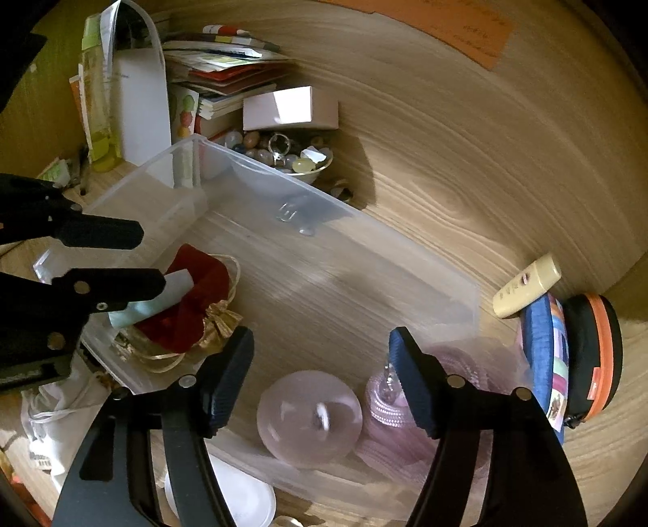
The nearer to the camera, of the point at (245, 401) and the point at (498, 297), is the point at (245, 401).
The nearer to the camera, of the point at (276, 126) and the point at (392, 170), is the point at (276, 126).
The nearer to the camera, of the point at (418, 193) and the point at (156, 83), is the point at (156, 83).
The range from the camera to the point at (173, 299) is 14.8 centimetres.
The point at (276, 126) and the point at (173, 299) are 16.4 centimetres apart.
